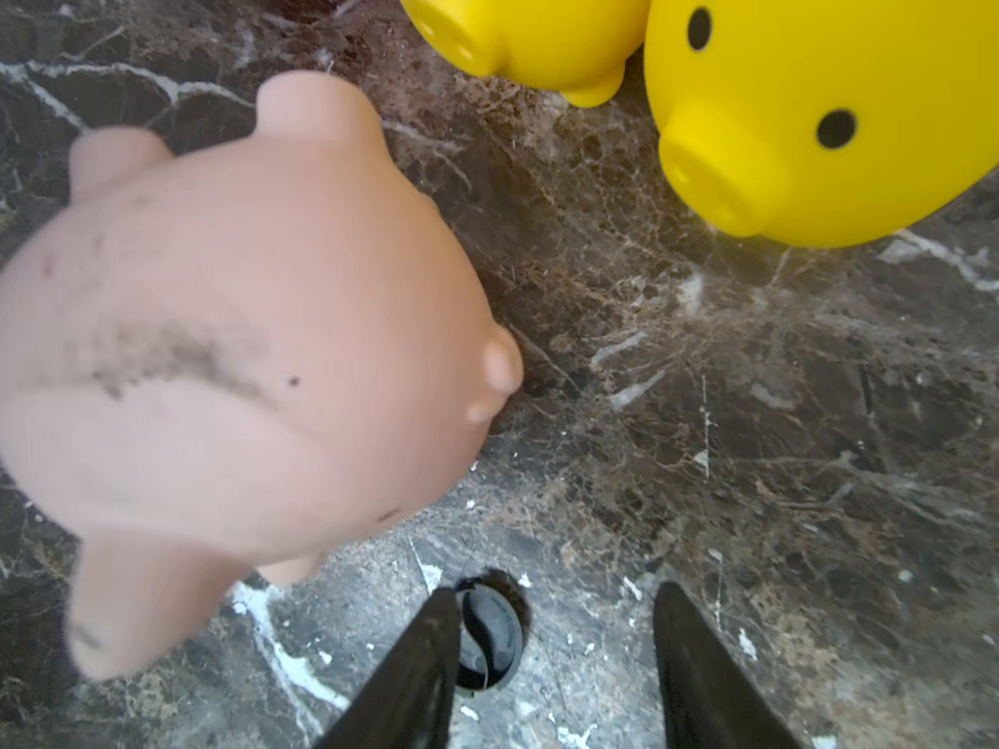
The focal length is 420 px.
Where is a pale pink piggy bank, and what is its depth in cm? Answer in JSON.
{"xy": [247, 362], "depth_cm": 7.6}
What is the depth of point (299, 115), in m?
0.094
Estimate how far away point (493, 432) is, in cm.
16.6
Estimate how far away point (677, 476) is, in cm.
15.5
